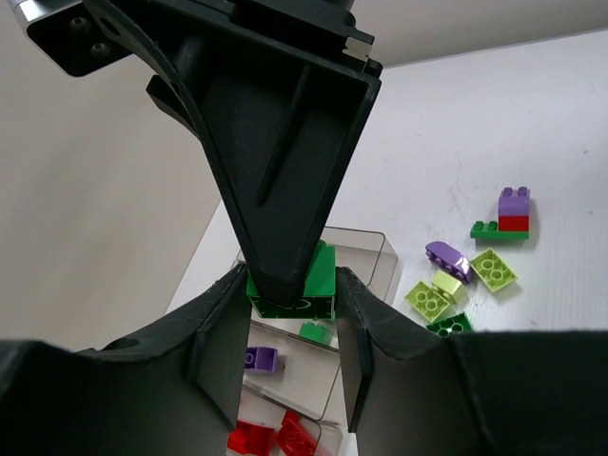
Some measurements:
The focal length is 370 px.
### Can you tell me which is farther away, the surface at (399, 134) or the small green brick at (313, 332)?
Looks like the surface at (399, 134).

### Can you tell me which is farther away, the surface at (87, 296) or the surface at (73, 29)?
Looks like the surface at (87, 296).

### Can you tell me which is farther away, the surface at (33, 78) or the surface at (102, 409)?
Looks like the surface at (33, 78).

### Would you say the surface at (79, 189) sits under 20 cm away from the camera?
No

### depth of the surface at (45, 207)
Close to 51.5 cm.

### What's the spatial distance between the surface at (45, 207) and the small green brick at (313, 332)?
They're about 40.9 cm apart.

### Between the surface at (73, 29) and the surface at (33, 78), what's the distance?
I'd say 43.0 cm.

